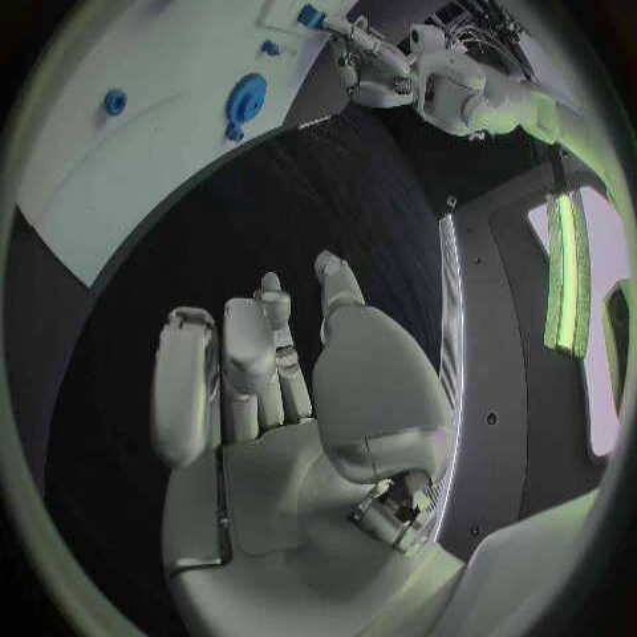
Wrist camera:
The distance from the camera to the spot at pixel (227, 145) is 0.193 m.
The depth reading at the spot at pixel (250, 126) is 0.203 m.
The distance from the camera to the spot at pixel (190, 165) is 0.157 m.
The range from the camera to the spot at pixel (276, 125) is 0.263 m.
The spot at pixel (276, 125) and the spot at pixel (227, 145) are 0.129 m apart.
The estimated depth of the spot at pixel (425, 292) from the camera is 1.495 m.
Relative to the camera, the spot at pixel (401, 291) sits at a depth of 1.187 m.
